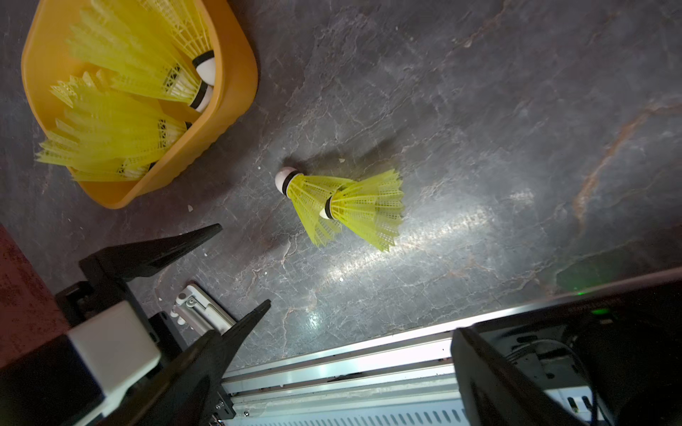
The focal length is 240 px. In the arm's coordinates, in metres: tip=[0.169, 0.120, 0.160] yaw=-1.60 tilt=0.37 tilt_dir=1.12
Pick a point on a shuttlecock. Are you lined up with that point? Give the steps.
Shuttlecock: pixel (309, 191)
Going straight down, the gripper lands at: (390, 214)
Offset right in the image ≈ -0.070 m
Offset up in the image ≈ 0.025 m
Image right, in the arm's axes = (cos(yaw), sin(yaw)) = (cos(-1.60), sin(-1.60)) = (-0.029, -1.000)
Image up, in the arm's axes = (-sin(yaw), cos(yaw)) = (1.000, -0.029)
Move = offset right × image right + offset up × image up = -0.070 × (-0.029, -1.000) + 0.025 × (1.000, -0.029) = (0.027, 0.069) m
New position = tip + move = (0.169, 0.120) + (0.027, 0.069) = (0.196, 0.189) m
Length of the move = √(0.027² + 0.069²) = 0.074 m
Lined up (within 0.02 m)? 0.074 ≥ 0.02, so no
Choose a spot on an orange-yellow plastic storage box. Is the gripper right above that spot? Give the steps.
Orange-yellow plastic storage box: pixel (55, 24)
Going straight down, the gripper lands at: (390, 214)
Offset right in the image ≈ -0.309 m
Offset up in the image ≈ 0.160 m
Image right, in the arm's axes = (cos(yaw), sin(yaw)) = (cos(-1.60), sin(-1.60)) = (-0.029, -1.000)
Image up, in the arm's axes = (-sin(yaw), cos(yaw)) = (1.000, -0.029)
Move = offset right × image right + offset up × image up = -0.309 × (-0.029, -1.000) + 0.160 × (1.000, -0.029) = (0.169, 0.304) m
New position = tip + move = (0.169, 0.120) + (0.169, 0.304) = (0.338, 0.424) m
Length of the move = √(0.169² + 0.304²) = 0.348 m
Lined up (within 0.02 m)? 0.348 ≥ 0.02, so no
